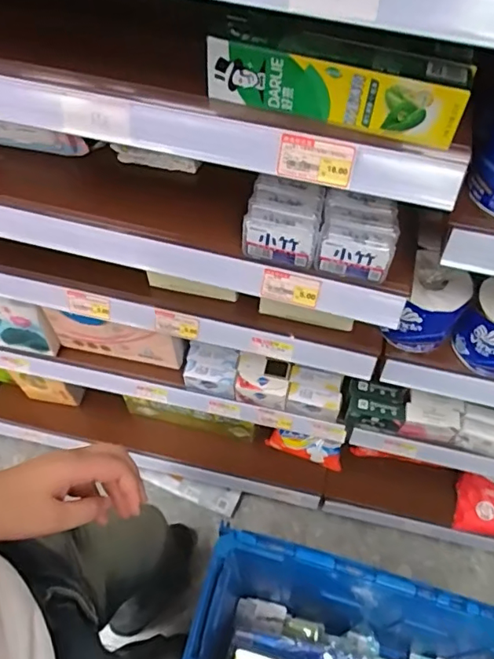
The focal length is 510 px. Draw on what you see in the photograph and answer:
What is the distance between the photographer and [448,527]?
1.198 metres

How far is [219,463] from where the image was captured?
1297 mm

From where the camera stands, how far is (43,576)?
416mm

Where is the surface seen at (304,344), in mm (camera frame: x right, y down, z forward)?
(87, 23, 761)

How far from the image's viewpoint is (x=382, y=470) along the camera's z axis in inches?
49.32

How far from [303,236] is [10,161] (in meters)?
0.450

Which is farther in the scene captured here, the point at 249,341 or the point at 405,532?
the point at 405,532

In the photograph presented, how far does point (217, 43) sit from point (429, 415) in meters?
0.716

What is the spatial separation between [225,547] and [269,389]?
35.5 cm

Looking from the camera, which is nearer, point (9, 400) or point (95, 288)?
point (95, 288)

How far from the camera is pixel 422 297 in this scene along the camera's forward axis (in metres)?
0.673

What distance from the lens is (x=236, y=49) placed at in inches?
17.83

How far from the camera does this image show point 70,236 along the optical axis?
0.641 metres

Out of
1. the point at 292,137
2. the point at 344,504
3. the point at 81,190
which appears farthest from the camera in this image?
the point at 344,504

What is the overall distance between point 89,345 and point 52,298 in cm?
23.9

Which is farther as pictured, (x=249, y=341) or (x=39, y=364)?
(x=39, y=364)

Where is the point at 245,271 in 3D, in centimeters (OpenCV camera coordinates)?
(-0.1, -7.0, 61.6)

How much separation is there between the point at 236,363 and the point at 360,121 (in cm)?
59.0

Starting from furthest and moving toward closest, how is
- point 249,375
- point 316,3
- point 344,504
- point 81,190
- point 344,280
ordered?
point 344,504, point 249,375, point 81,190, point 344,280, point 316,3

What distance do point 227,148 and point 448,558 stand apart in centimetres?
125.7

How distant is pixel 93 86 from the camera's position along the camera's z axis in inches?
19.03

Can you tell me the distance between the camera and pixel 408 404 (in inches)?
36.37

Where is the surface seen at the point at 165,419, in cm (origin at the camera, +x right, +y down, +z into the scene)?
(-20.5, 22.6, 129.5)
